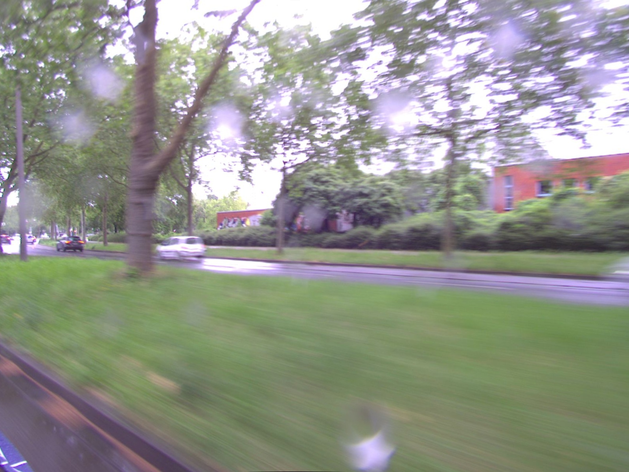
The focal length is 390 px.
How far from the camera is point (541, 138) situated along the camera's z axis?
1725 centimetres

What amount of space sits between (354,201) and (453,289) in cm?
2365

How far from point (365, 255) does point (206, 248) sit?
9.93 m

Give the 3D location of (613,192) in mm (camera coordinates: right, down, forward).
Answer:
(16099, -2260, 21889)

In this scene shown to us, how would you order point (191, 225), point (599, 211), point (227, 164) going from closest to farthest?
point (599, 211) < point (191, 225) < point (227, 164)

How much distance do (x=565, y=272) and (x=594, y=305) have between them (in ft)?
29.4

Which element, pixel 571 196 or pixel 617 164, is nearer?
pixel 571 196

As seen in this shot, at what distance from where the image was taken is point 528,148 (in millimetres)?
20529

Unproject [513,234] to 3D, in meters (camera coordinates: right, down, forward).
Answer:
(10.64, -0.09, 21.55)

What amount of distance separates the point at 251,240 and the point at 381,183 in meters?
13.2

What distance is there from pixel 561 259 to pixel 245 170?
2112 centimetres

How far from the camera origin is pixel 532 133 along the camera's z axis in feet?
58.5

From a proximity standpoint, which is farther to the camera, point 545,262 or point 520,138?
point 520,138

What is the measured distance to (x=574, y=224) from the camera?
66.9 feet

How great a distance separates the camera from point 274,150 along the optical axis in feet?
81.0

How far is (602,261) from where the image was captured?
13789mm

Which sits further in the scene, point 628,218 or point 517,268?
point 628,218

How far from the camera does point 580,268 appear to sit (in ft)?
43.5

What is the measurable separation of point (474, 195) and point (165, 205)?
51130 millimetres

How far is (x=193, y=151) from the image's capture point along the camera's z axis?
30.4 meters

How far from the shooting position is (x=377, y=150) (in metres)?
24.8

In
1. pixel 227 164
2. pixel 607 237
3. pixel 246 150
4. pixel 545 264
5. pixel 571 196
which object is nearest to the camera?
pixel 545 264

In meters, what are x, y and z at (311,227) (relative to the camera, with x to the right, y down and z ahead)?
(-0.35, -0.80, 38.29)
